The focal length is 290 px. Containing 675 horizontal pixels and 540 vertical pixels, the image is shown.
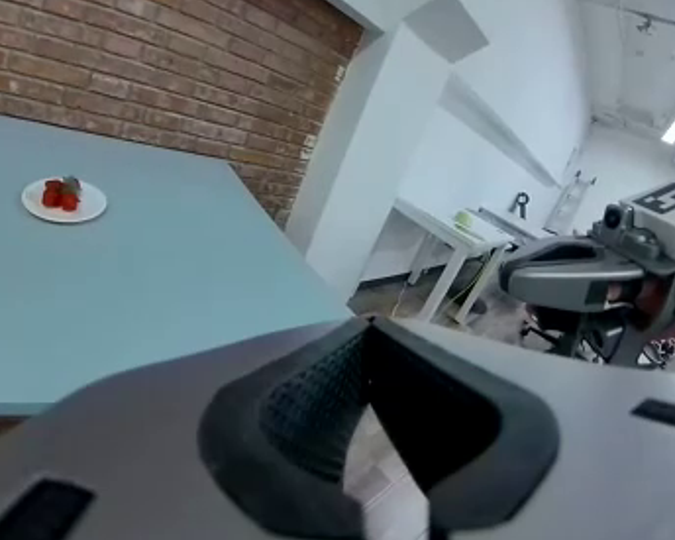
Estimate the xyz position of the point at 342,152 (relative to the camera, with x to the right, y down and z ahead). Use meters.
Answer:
(0.013, -0.432, 1.035)

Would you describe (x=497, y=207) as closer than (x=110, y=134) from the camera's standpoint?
No

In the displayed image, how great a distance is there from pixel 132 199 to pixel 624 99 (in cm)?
553.6

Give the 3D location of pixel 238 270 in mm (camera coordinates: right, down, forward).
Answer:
(-173, 4, 523)

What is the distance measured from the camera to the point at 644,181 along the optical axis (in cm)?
328.2

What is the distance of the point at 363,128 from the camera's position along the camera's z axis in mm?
996

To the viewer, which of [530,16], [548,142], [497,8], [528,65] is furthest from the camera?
[548,142]

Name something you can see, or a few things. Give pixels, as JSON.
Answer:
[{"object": "plate", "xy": [91, 205]}]

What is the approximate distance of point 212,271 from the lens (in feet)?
1.611

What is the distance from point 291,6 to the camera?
0.712 metres

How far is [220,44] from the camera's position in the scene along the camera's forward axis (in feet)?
2.279

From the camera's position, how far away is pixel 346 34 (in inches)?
34.51

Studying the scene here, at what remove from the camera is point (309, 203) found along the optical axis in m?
1.191

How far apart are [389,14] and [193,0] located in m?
0.667

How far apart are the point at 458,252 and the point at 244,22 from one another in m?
1.278

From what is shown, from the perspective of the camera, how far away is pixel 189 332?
37.9cm

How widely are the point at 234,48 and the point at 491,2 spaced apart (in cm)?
100.4

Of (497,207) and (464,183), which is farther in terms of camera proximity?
(497,207)
